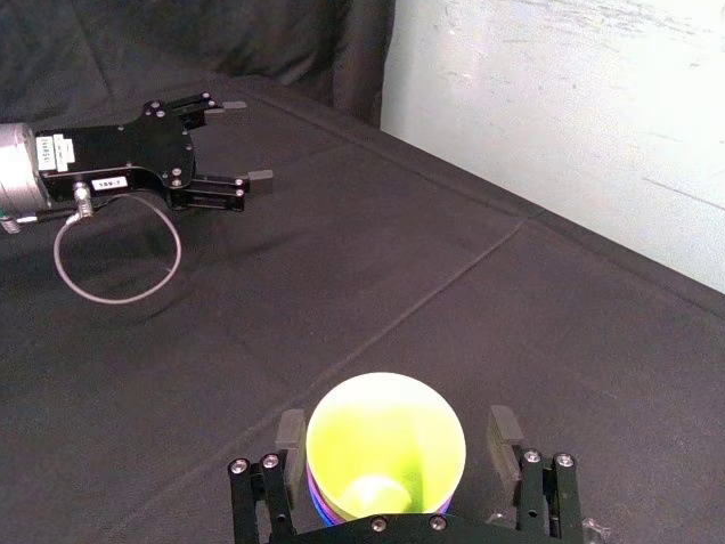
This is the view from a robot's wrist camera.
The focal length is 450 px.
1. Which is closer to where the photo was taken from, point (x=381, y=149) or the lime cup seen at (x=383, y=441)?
The lime cup seen at (x=383, y=441) is in front.
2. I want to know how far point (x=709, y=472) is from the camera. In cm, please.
I'd estimate 27.9cm.
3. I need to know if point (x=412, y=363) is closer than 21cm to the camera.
No.
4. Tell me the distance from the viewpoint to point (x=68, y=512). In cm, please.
Depth: 25.6cm.
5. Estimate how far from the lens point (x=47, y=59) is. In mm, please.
Around 623mm.
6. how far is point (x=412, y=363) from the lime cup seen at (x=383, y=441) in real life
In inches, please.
5.7in
